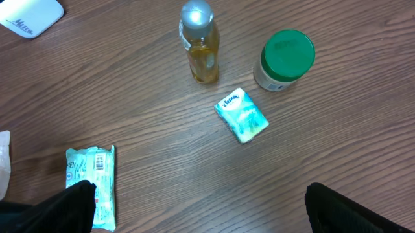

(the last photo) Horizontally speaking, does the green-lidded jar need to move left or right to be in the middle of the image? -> Left
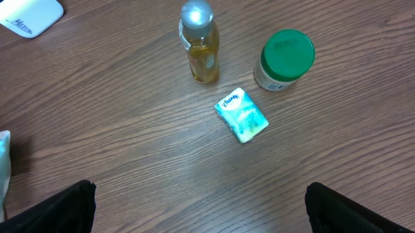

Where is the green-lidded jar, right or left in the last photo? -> Right
